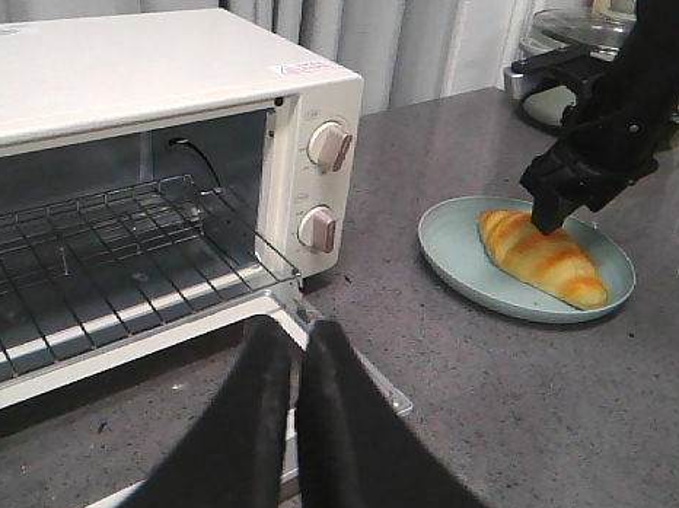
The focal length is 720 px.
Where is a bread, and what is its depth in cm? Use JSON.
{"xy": [550, 262], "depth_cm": 65.3}
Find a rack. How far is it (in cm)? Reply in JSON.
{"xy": [2, 296], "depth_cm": 53.1}
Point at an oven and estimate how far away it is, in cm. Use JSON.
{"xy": [76, 201], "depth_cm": 64.4}
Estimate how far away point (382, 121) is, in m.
0.983
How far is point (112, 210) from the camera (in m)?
0.648
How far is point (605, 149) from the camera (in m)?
0.564
